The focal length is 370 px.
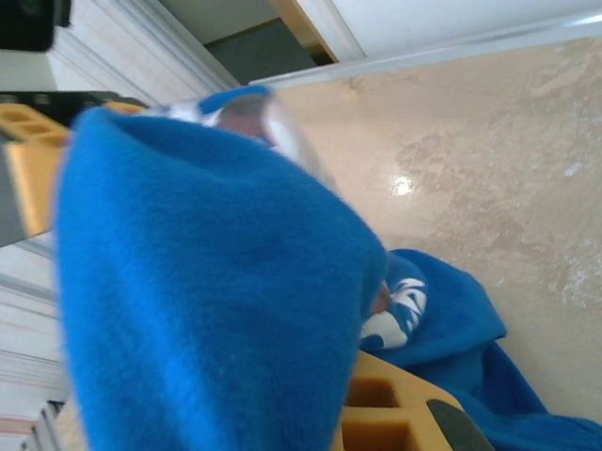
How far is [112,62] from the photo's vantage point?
2.208 ft

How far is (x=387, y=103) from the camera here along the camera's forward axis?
0.500 meters

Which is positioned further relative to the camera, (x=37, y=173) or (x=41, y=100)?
(x=41, y=100)

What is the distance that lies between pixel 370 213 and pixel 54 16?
334 mm

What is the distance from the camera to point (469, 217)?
0.354 m

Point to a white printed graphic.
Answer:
[395, 311]

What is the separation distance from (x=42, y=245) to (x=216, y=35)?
314.7cm

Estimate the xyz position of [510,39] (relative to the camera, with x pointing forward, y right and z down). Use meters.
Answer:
(0.425, 0.245, -0.213)

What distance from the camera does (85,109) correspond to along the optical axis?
0.197 meters

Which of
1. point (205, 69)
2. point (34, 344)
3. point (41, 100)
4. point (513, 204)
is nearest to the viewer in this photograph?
point (41, 100)

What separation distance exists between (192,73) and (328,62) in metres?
0.287

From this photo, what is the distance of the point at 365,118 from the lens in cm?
51.2

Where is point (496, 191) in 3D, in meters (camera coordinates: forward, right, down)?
(0.350, 0.187, -0.030)

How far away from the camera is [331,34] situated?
0.662 metres

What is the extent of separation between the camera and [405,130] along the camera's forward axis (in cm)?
45.7

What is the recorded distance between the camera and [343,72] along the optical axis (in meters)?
0.604

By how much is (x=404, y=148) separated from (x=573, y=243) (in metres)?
0.206

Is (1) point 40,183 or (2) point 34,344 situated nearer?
(1) point 40,183
